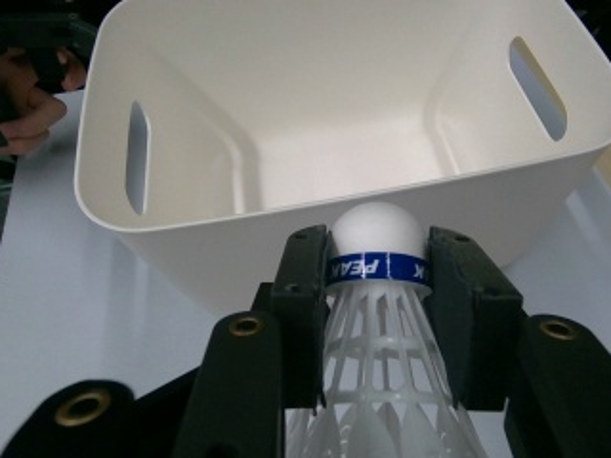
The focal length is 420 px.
camera-to-pixel (x=325, y=216) distance (cm): 18.1
the white shuttlecock at (x=375, y=287) distance to camera (cm): 9.2
pixel (x=2, y=325)/pixel (x=191, y=21) closer to camera: pixel (x=191, y=21)
pixel (x=512, y=107) camera distance (cm): 28.7
